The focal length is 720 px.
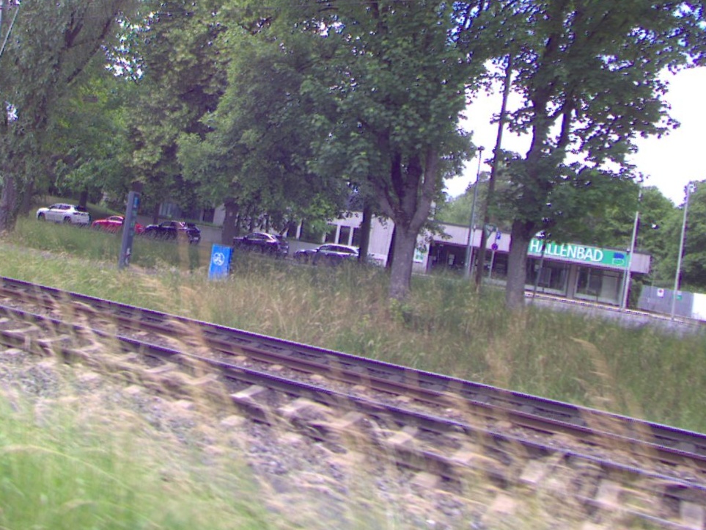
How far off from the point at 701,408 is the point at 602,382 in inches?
66.7

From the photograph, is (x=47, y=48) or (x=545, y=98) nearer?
(x=545, y=98)

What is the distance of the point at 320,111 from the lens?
1826 cm

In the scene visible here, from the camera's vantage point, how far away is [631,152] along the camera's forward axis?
1652cm

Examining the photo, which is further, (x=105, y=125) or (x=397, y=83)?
(x=105, y=125)

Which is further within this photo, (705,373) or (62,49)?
(62,49)

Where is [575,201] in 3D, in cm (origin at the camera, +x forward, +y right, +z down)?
(1688, 483, -138)

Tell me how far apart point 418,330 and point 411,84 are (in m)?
5.44

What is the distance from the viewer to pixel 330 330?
17.0m

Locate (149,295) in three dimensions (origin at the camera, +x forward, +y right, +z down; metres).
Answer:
(19.05, -5.50, 0.82)

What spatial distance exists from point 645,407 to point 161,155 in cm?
1519

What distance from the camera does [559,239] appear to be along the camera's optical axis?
1882 cm

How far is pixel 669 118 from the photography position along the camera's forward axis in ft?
56.5

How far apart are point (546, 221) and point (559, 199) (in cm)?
130

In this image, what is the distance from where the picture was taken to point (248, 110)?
67.7ft

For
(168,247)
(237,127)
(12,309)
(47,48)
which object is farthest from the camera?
(168,247)

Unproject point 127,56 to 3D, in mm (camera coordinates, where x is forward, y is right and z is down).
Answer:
(39736, -12986, -11545)

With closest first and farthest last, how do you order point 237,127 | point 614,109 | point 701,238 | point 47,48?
point 614,109 < point 237,127 < point 47,48 < point 701,238

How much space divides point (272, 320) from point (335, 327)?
172 cm

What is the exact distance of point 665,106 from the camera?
18.9m

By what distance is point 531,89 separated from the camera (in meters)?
19.8

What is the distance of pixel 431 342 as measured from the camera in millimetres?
16719

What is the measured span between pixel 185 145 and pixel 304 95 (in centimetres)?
399
